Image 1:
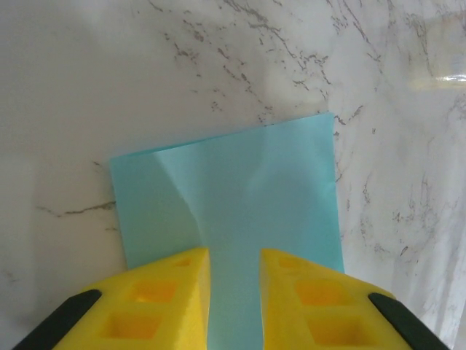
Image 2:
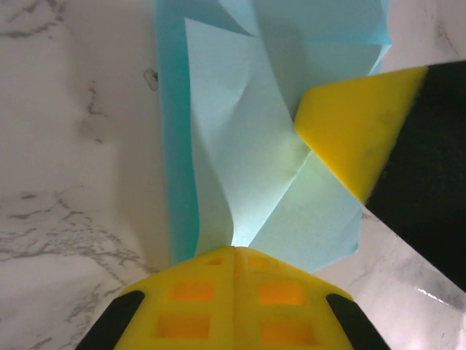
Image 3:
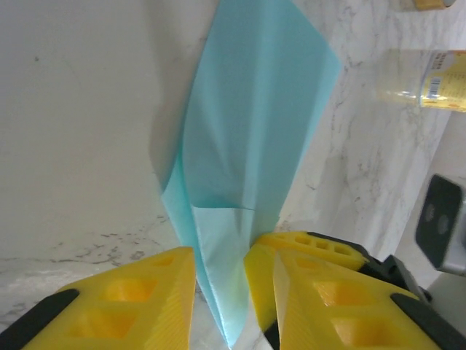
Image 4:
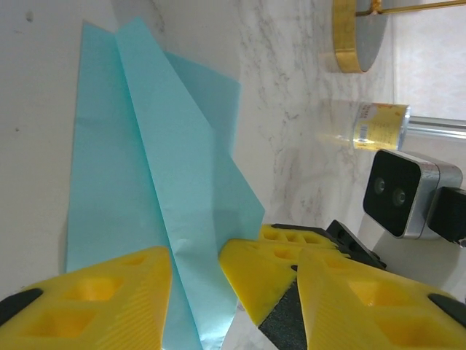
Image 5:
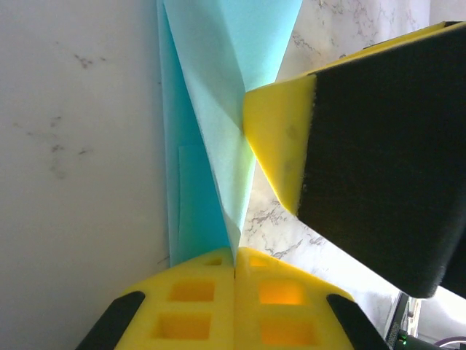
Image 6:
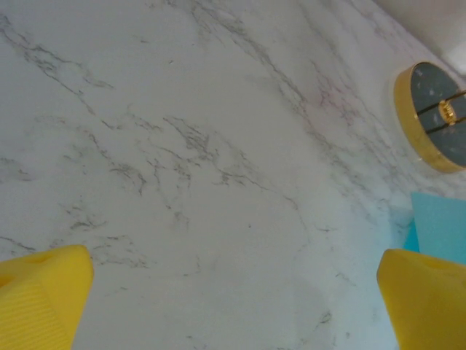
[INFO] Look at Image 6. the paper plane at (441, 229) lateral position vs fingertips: Right by 18.4 centimeters.
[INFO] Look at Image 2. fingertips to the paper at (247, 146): 3.9 centimeters.
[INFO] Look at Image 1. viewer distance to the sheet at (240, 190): 9.8 centimeters.
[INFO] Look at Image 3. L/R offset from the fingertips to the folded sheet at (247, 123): Right by 0.6 centimeters.
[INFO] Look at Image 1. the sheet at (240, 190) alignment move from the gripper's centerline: Right by 0.2 centimeters; up by 2.0 centimeters.
